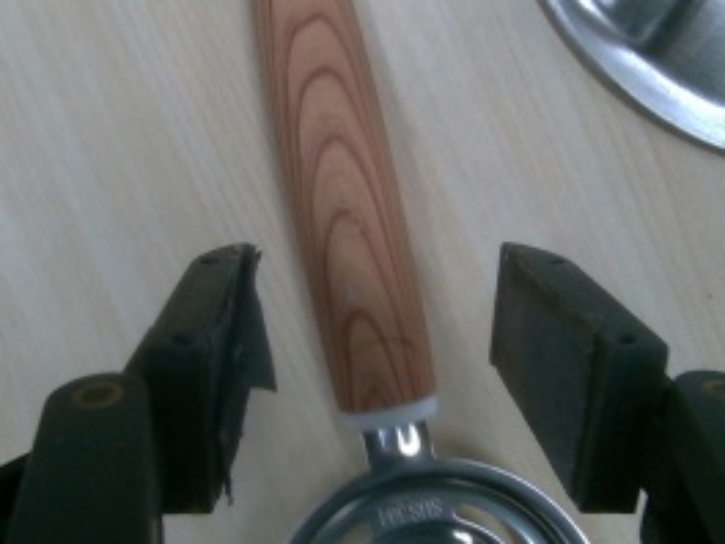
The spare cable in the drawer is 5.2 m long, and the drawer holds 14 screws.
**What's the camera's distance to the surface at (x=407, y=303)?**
127 mm

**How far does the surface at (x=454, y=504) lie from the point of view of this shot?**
130 mm

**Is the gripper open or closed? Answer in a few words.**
It is open

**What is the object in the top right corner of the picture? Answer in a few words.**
A shiny, curved metal object

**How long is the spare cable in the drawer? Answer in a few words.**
5.2 m

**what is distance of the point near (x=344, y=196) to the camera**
123 mm

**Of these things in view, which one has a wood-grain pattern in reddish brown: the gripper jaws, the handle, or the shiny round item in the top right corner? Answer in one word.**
Handle

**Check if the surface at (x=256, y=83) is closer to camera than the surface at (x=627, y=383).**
no

